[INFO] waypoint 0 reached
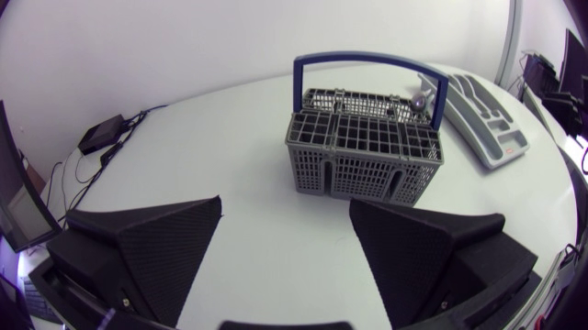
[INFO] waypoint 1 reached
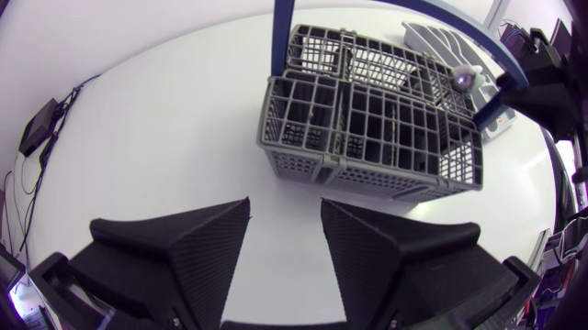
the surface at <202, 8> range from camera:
0.419m.
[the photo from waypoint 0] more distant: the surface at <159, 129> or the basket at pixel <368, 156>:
The surface at <159, 129>.
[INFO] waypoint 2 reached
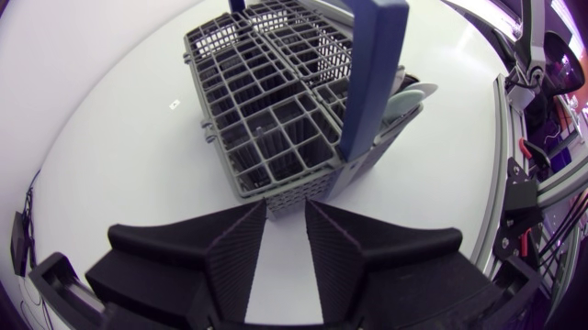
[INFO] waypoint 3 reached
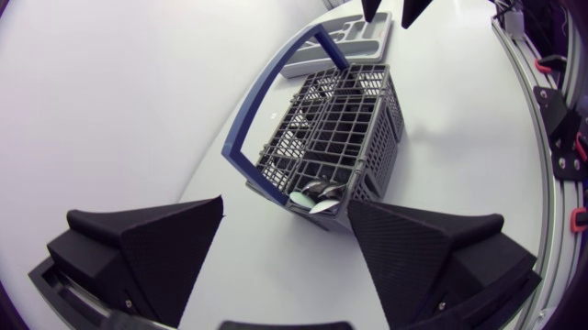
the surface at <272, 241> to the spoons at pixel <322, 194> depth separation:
0.159m.
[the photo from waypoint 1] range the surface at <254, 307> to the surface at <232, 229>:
0.175m.
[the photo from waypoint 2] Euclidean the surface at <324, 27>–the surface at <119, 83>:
0.483m.
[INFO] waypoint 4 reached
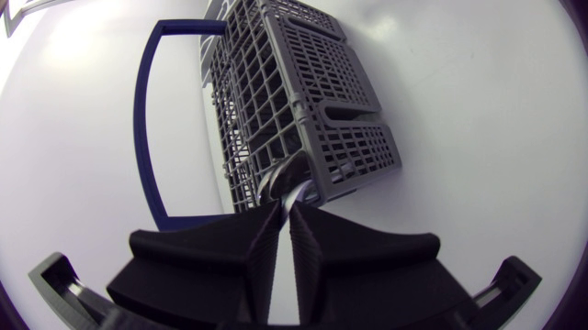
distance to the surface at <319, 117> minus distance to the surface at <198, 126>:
-0.605m.
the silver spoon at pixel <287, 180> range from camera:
0.121m.
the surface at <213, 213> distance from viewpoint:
0.653m.
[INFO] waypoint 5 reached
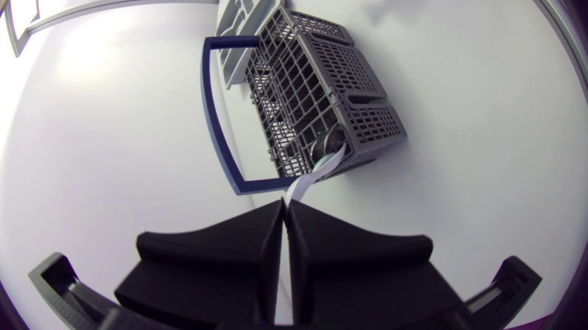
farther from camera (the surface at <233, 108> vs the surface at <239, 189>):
The surface at <233, 108>.
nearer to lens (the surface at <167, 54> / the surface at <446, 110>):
The surface at <446, 110>.
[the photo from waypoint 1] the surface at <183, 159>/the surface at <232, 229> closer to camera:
The surface at <232, 229>.
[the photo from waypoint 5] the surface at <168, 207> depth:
0.606m.
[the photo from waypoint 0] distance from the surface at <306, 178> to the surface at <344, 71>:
0.498m.
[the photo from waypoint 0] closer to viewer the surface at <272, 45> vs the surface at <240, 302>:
The surface at <240, 302>.
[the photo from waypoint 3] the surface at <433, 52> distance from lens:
0.351m.
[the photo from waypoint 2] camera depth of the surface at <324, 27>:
0.182m.
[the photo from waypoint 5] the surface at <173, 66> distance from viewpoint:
0.815m.
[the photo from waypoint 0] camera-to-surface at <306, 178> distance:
0.320m.
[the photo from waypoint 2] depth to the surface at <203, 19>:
0.455m.
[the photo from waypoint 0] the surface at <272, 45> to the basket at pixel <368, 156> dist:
0.523m.
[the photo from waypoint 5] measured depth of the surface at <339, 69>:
0.231m.
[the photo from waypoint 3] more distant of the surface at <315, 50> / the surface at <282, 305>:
The surface at <315, 50>.
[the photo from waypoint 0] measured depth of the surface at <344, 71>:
0.663m.
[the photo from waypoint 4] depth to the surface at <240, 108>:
0.182m.
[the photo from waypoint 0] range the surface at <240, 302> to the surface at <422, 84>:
0.687m.
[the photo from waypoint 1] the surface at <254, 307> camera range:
0.185m.
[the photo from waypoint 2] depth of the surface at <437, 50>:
0.343m.
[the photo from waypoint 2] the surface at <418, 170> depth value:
0.230m.
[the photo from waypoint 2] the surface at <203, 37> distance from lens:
0.188m.
